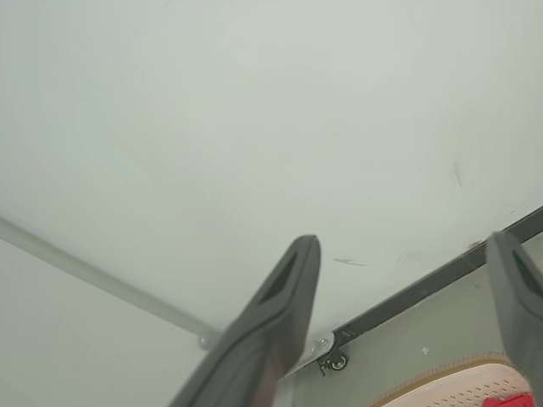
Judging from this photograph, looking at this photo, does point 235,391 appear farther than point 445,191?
No

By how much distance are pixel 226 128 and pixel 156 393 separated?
49.8 centimetres

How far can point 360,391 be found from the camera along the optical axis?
31.03 inches

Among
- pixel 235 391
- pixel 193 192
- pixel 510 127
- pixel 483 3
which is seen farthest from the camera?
pixel 193 192

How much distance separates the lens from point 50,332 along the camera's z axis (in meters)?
0.78

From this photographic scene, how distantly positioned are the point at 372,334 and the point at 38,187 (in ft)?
2.15

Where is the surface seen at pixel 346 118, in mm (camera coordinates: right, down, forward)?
(105, -119, 588)

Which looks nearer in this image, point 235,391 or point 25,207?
point 235,391

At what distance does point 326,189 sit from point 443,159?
188 mm

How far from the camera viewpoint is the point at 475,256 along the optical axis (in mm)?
693

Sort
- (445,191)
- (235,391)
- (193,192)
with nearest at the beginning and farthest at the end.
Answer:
(235,391), (445,191), (193,192)

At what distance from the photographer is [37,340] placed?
2.500 ft

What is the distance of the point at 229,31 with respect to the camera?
55.0 centimetres

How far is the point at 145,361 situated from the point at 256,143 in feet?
1.55

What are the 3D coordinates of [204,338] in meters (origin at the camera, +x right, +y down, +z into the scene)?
(-0.131, 0.276, 0.908)

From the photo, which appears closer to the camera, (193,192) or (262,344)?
(262,344)

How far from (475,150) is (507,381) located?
0.32 m

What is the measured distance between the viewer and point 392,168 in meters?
0.62

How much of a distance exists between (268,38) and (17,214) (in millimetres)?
558

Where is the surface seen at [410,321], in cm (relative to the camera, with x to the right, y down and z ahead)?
(27.0, 23.3, 78.6)

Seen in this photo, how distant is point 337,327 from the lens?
0.89 m

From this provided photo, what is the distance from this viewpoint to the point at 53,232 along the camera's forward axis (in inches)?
33.38

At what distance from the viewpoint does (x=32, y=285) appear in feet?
2.66
